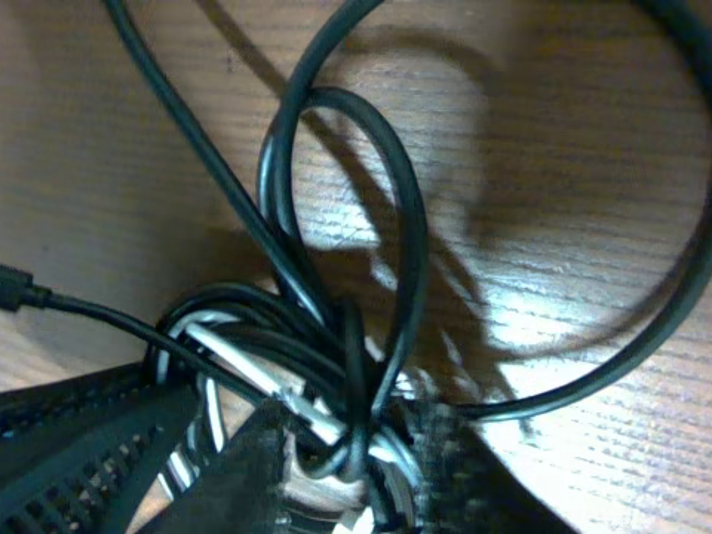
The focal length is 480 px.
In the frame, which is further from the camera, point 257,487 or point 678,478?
point 678,478

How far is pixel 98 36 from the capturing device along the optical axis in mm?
128

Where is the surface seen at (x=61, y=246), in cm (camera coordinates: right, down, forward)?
(-10.2, -0.7, 16.2)

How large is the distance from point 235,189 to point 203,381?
67 millimetres

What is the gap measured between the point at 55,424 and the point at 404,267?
0.098m

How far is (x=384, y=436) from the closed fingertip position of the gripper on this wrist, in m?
0.027

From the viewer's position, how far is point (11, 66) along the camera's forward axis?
14.2 cm

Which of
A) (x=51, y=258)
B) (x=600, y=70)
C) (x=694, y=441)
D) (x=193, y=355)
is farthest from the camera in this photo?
(x=51, y=258)

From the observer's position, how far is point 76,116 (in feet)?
0.460

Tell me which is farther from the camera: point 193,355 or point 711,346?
point 193,355

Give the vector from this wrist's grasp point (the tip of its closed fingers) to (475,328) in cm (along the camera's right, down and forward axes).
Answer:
(3.3, -1.9, 2.9)

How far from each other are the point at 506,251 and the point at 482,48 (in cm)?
4.5

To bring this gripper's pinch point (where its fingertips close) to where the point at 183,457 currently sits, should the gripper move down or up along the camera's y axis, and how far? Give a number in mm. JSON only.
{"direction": "down", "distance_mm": 31}

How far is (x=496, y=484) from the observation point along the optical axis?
0.210ft

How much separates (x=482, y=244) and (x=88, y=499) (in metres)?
0.120

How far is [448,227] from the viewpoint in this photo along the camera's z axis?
0.382ft

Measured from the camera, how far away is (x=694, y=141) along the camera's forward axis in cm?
9.5

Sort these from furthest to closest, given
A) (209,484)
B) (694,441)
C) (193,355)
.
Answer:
(193,355)
(694,441)
(209,484)

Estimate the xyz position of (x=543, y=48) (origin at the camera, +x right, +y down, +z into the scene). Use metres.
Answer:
(0.038, -0.044, 0.097)

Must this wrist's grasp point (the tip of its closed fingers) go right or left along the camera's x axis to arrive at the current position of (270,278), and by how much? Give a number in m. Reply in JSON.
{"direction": "left", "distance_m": 0.021}

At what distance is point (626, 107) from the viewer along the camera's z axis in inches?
3.78

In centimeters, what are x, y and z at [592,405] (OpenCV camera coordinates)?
(5.9, 3.5, 12.1)

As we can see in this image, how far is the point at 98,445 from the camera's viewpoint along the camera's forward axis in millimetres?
123

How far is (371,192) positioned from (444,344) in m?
0.045

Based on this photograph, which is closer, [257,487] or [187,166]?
[257,487]

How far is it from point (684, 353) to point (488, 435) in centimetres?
5.2

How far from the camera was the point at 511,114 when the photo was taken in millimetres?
103
